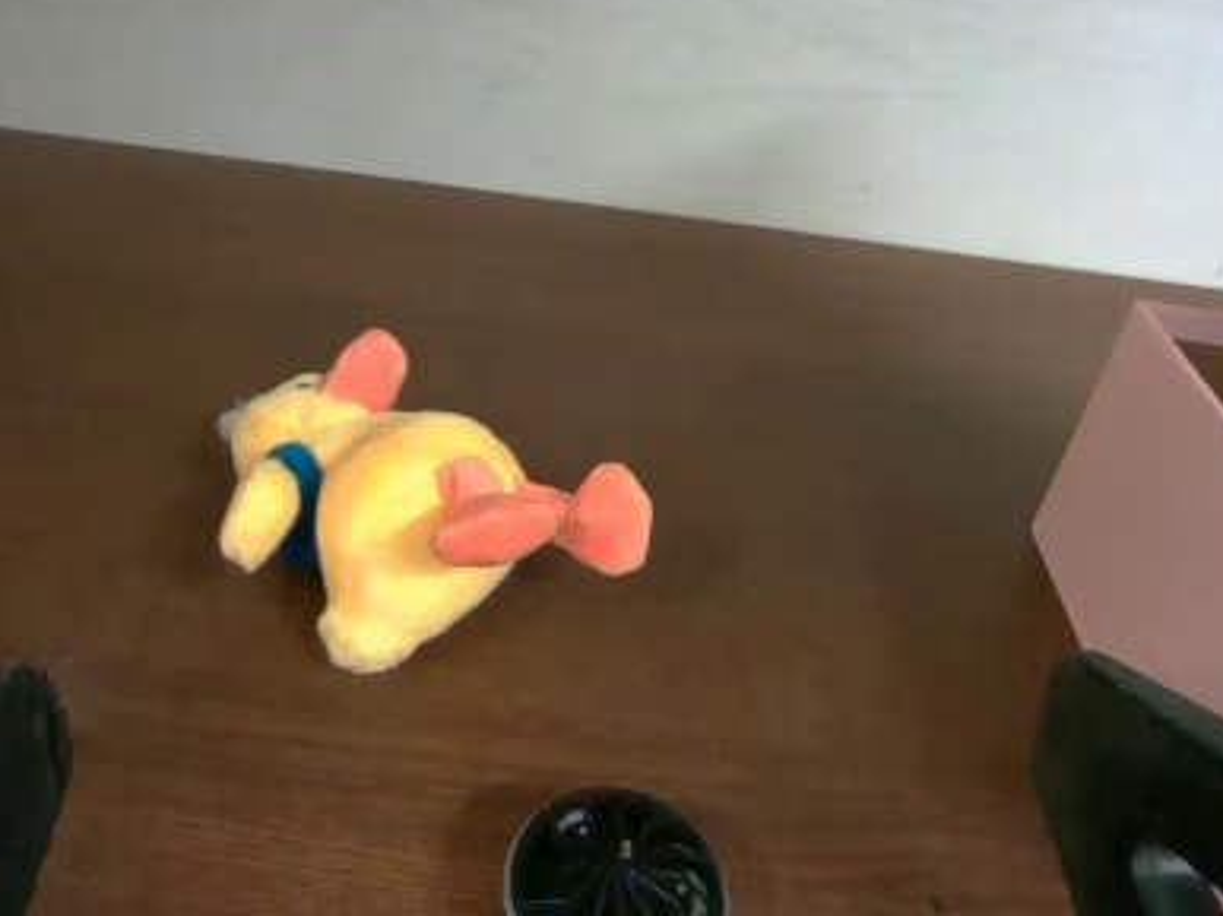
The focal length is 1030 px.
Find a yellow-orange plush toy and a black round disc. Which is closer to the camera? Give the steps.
Yellow-orange plush toy: pixel (388, 499), depth ~ 29.8 cm
Black round disc: pixel (606, 857), depth ~ 24.1 cm
Compare the depths: 24.1 < 29.8
Closer to the camera: black round disc
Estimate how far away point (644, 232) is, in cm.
60.0
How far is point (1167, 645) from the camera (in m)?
0.286
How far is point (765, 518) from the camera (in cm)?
38.9
